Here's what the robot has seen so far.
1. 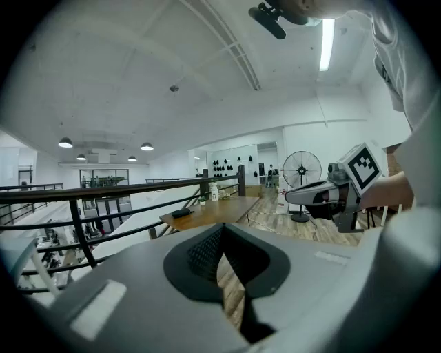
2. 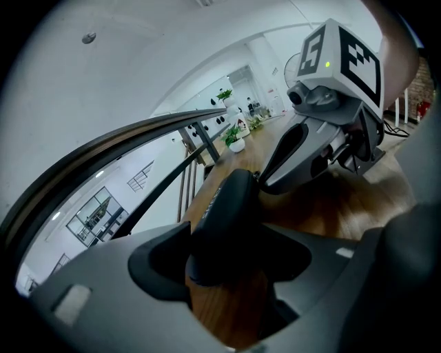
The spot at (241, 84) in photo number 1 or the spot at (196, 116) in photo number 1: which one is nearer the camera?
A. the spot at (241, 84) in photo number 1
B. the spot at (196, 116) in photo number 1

A.

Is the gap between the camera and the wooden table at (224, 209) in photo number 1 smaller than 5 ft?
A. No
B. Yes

B.

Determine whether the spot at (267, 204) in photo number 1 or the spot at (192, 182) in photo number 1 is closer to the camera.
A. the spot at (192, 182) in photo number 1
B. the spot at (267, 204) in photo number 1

A.

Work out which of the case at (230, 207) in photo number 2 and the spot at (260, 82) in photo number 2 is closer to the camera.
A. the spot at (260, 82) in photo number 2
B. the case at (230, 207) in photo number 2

B.

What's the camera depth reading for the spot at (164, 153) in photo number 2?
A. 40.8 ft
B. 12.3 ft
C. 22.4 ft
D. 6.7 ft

D.

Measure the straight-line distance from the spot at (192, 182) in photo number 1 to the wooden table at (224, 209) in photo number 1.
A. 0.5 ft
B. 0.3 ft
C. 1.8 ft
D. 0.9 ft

C.

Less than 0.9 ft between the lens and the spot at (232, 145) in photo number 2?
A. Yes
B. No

B.

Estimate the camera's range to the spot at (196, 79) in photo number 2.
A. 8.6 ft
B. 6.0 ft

A.

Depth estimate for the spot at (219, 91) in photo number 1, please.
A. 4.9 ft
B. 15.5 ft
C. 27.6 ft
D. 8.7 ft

D.

